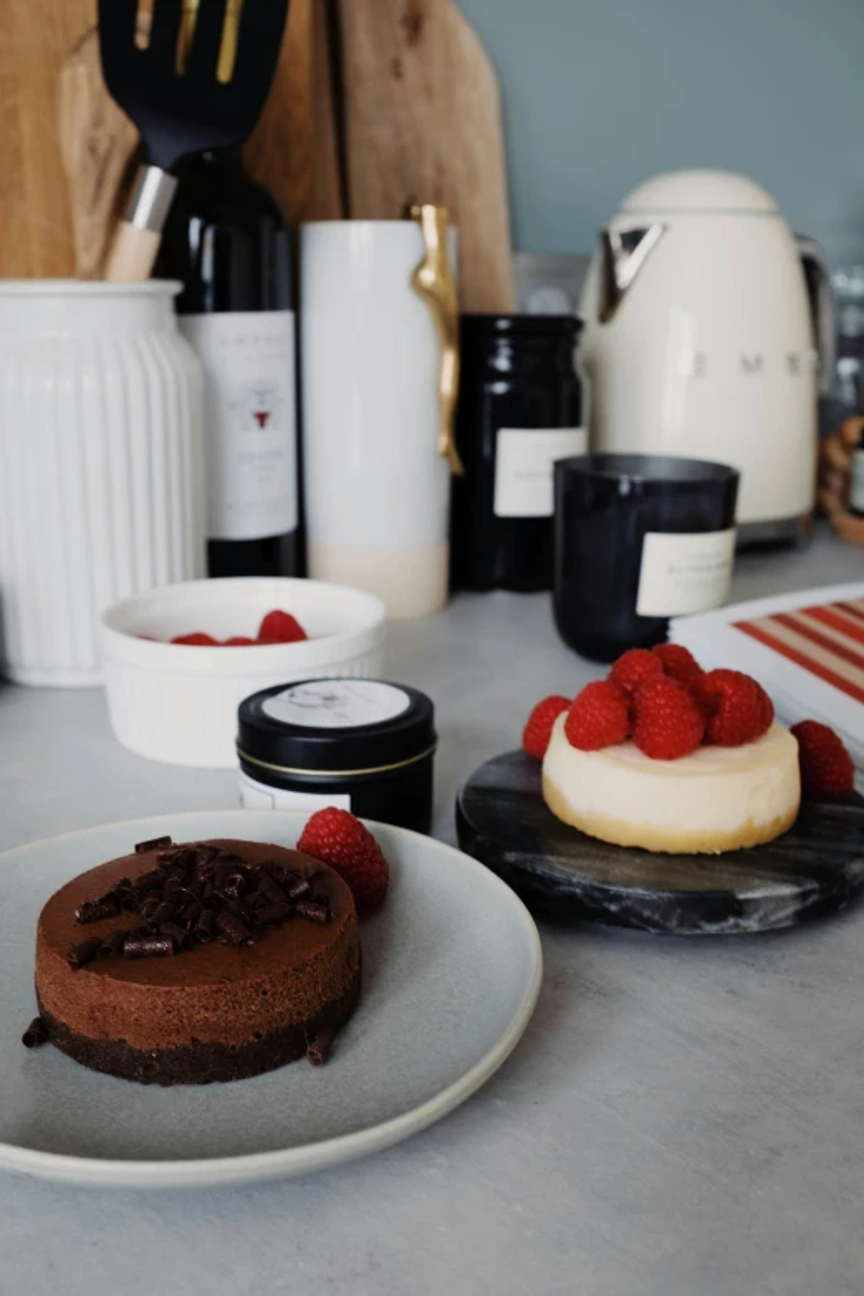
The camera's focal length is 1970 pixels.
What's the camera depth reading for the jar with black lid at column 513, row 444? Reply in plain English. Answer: The photo places the jar with black lid at column 513, row 444 at a depth of 113.5 centimeters.
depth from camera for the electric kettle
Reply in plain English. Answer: The distance from the camera to the electric kettle is 118.8 centimeters.
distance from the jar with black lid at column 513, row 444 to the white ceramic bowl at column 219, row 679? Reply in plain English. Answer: Between the jar with black lid at column 513, row 444 and the white ceramic bowl at column 219, row 679, the distance is 31.1 centimeters.
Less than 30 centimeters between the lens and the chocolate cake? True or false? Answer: False.
